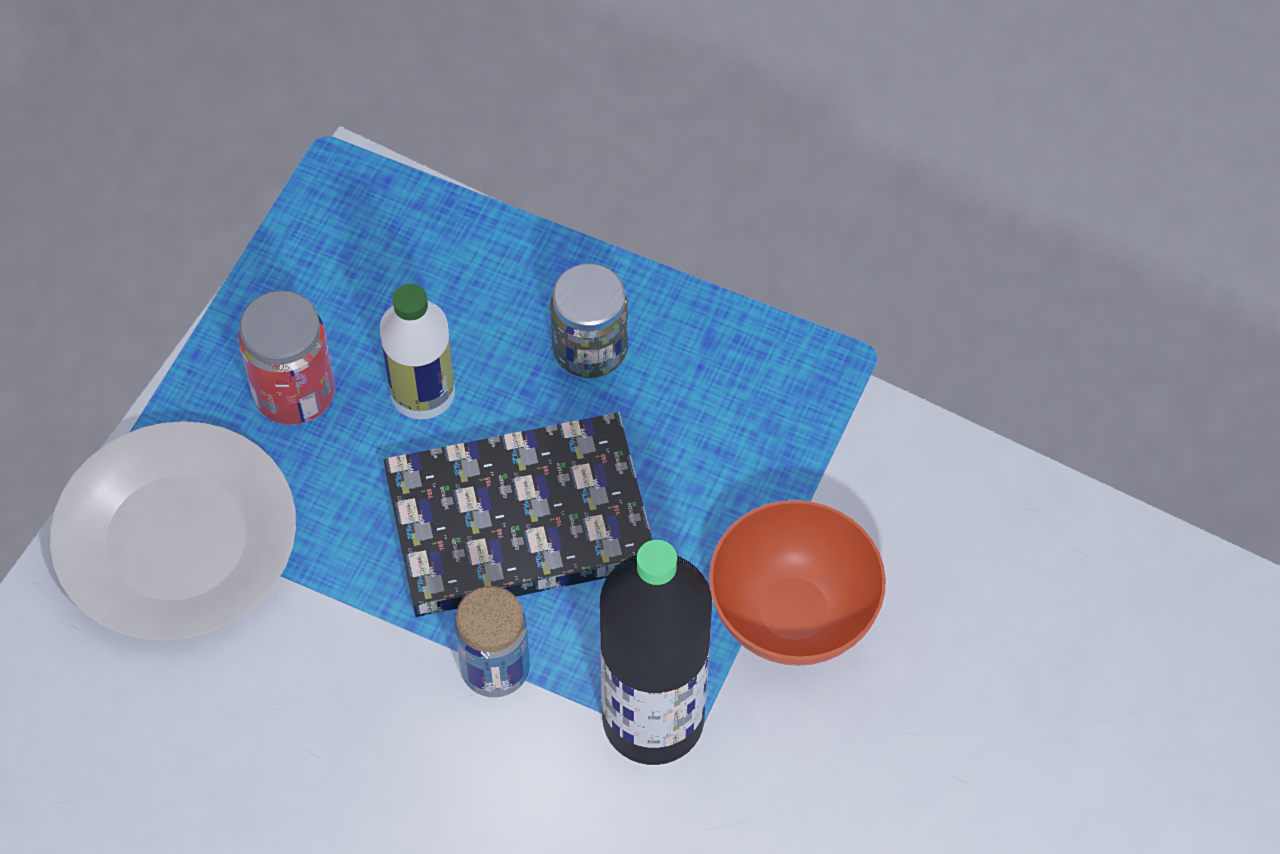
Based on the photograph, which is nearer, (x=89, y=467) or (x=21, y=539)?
(x=89, y=467)

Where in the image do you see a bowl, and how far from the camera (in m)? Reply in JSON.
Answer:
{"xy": [797, 582], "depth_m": 2.293}

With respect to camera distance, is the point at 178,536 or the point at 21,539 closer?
the point at 178,536

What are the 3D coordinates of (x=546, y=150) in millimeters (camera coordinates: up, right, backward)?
(348, -118, -3280)

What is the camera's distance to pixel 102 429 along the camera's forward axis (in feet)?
10.114

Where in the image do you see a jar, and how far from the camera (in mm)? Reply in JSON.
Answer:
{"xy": [492, 641], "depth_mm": 2149}

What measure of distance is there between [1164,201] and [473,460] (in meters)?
1.259

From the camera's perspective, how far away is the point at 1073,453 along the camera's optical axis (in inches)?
120.96

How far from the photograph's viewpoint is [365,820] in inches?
86.17

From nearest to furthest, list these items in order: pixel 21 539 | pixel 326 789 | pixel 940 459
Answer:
1. pixel 326 789
2. pixel 940 459
3. pixel 21 539

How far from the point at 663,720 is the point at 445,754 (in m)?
0.209

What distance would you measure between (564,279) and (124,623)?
1.612 feet

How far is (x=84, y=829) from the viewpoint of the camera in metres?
2.184

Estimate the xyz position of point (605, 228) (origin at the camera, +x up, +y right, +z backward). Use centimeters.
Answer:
(24.6, -4.3, -322.3)

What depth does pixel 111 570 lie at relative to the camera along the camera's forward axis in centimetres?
229.5

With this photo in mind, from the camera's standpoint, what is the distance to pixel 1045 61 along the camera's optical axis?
3.350 m

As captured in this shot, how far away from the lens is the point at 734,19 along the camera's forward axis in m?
3.381

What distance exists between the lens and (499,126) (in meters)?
3.297

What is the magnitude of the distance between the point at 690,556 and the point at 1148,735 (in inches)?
16.77
